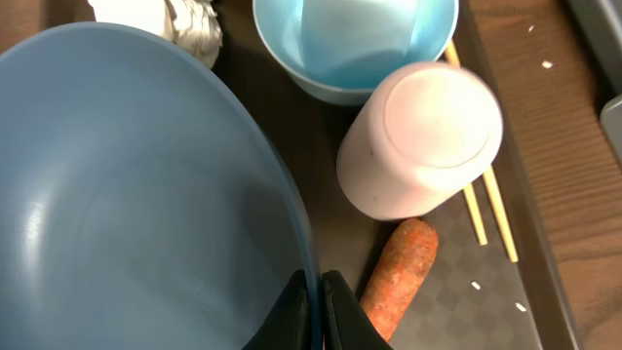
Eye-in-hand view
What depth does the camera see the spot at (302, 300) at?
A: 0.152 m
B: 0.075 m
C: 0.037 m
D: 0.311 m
B

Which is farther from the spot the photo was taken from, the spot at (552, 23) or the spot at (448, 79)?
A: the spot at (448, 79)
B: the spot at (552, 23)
B

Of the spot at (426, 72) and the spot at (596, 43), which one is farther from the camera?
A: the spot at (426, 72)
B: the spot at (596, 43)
B

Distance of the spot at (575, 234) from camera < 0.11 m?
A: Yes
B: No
B

